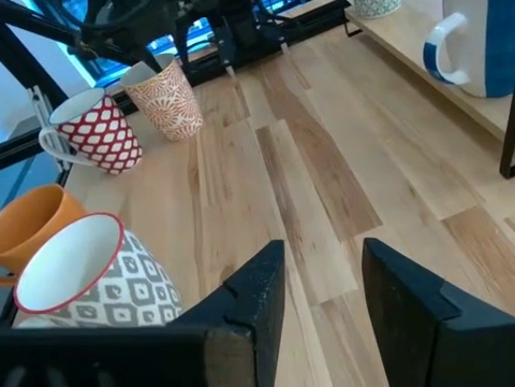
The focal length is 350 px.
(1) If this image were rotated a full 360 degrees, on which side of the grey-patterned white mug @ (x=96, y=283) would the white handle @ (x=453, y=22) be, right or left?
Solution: right
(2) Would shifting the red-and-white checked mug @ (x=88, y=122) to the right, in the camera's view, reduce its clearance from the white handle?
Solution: yes
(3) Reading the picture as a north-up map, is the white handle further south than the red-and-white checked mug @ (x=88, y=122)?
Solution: no
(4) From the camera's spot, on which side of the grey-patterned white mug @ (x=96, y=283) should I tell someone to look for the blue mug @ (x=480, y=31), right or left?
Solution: right
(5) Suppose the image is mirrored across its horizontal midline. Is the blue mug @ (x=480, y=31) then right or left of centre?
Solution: right
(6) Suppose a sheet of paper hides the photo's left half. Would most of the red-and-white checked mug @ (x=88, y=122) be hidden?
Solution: yes
